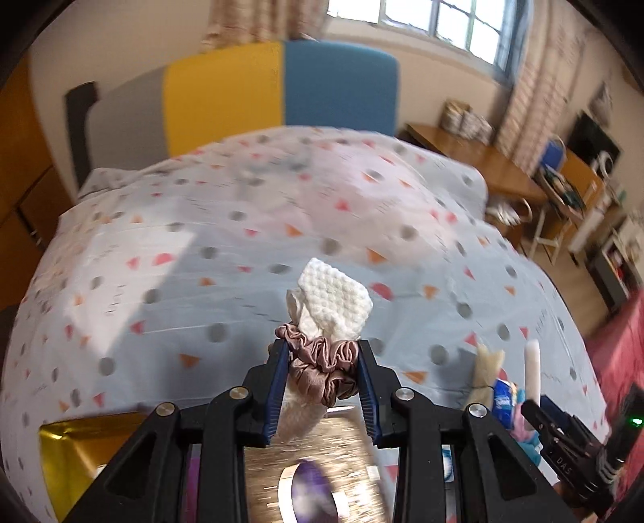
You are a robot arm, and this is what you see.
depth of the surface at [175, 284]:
359 millimeters.
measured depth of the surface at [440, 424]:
63 millimeters.
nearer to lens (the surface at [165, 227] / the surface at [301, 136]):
The surface at [165, 227].
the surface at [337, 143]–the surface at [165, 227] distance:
447 millimeters.
